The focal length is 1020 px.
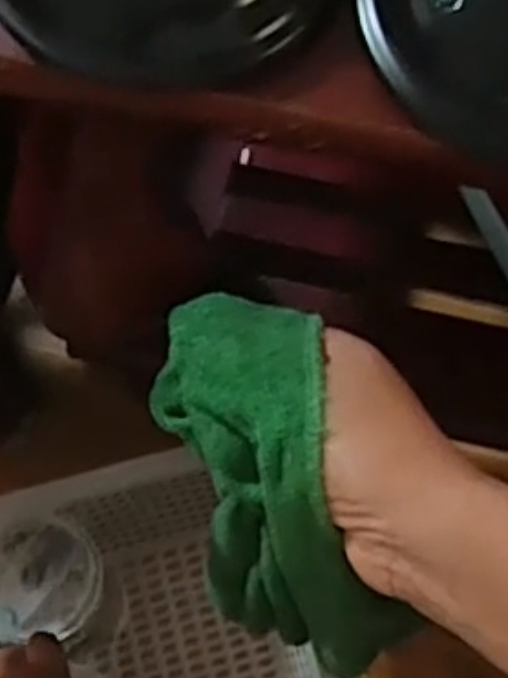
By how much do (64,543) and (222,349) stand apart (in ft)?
1.204

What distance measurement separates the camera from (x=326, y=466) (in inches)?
13.29

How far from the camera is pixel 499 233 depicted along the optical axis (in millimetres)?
683

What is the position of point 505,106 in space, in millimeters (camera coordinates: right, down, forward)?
(86, -78, 355)

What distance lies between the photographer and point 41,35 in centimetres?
37.5

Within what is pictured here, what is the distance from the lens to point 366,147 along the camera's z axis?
0.361 metres

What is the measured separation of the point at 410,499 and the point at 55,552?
0.418 m

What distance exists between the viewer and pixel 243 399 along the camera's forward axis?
0.354m

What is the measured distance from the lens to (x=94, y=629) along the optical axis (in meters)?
0.796

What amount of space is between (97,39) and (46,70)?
0.070ft

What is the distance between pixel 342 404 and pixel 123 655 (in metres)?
0.521

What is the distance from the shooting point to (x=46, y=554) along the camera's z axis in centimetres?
69.0

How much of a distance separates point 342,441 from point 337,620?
176mm

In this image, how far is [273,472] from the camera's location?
13.74 inches

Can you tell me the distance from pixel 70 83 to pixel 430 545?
20.5 centimetres

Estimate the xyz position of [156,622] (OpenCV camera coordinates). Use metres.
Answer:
(-0.078, 0.224, 0.793)

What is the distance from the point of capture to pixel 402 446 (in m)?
0.334

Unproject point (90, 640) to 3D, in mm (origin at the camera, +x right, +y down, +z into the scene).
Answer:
(-129, 237, 792)
